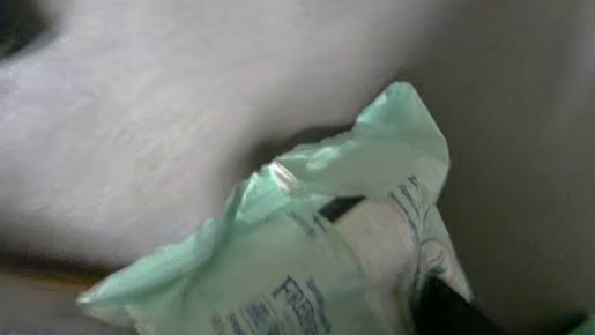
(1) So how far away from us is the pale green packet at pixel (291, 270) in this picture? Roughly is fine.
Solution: About 7 cm.
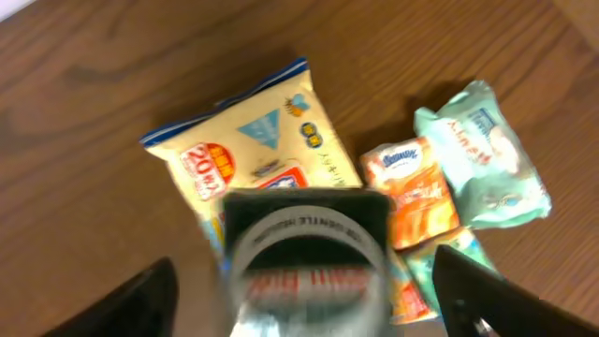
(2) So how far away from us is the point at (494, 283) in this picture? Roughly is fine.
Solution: About 7 cm.
